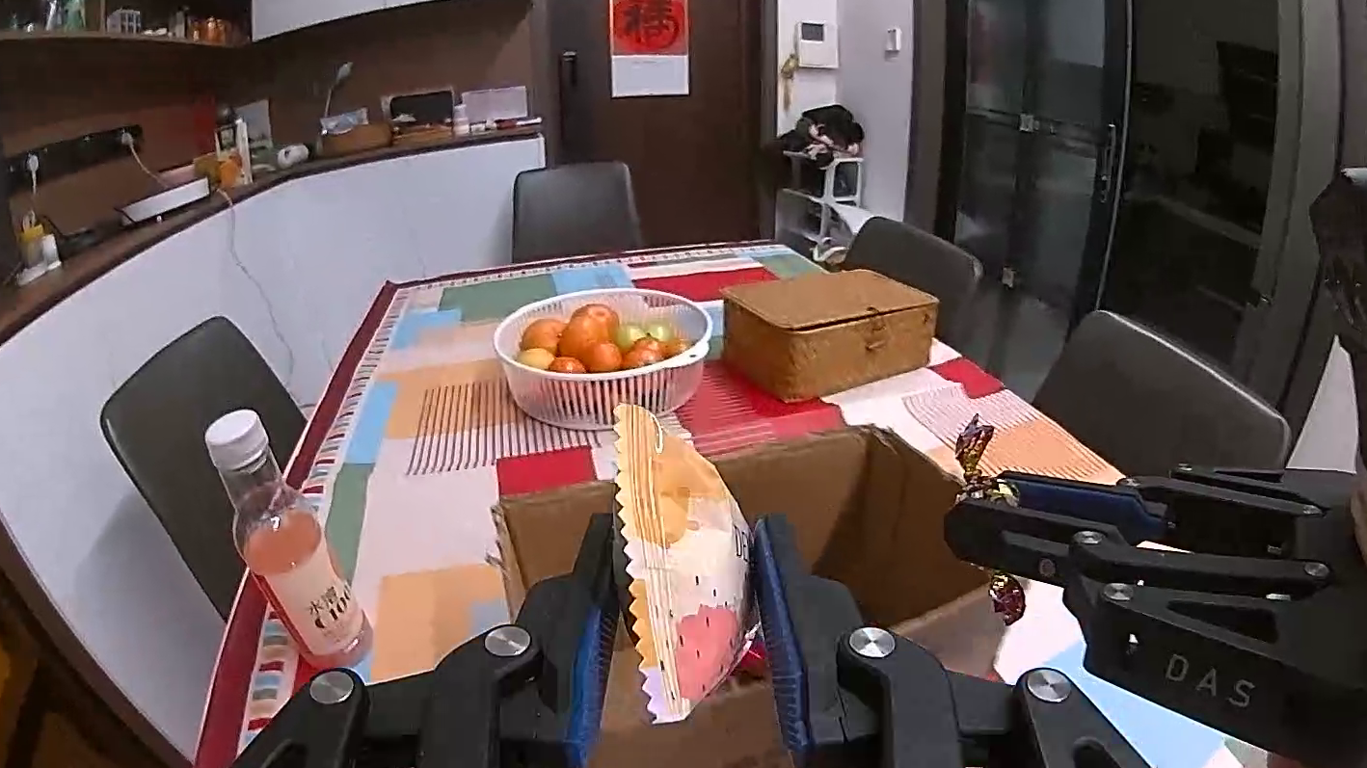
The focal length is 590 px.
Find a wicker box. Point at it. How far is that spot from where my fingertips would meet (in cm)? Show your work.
Where the fingertips would meet: at (687, 536), depth ≈ 13.1 cm
Wicker box: at (826, 330), depth ≈ 65.0 cm
Forward = object depth − fingertip depth = 65.0 − 13.1 = 51.9 cm
Right of the fingertips ≈ 15.4 cm
Down from the fingertips ≈ -9.3 cm
Distance = √(forward² + right² + down²) = √(51.9² + 15.4² + (-9.3)²) = 54.9 cm
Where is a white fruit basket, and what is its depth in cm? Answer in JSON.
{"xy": [600, 354], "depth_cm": 62.7}
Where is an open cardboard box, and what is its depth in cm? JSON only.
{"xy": [850, 489], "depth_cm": 36.9}
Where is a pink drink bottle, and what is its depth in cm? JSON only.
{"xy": [286, 546], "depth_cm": 29.6}
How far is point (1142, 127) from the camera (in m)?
1.25
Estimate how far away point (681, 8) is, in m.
2.16
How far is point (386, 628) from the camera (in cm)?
38.0
